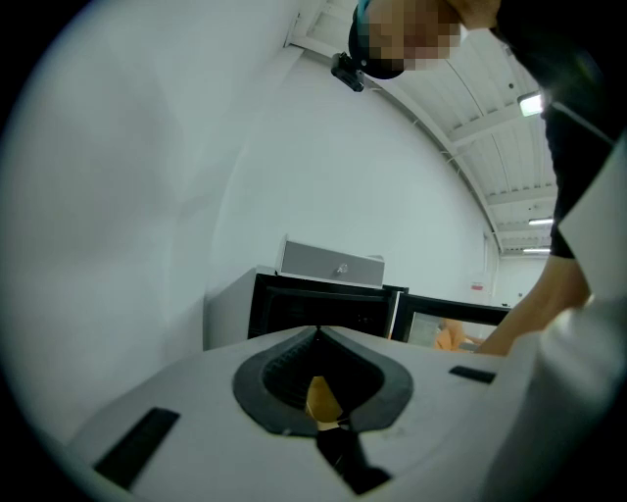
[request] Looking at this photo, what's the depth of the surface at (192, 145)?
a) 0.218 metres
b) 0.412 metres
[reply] b)
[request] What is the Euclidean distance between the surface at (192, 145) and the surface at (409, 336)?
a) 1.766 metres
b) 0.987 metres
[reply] b)
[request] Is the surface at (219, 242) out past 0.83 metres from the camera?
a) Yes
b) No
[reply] b)
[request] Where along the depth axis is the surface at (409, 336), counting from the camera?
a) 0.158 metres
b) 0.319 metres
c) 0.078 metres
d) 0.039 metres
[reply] b)
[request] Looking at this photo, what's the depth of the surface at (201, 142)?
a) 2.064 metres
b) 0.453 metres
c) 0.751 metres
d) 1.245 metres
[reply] b)
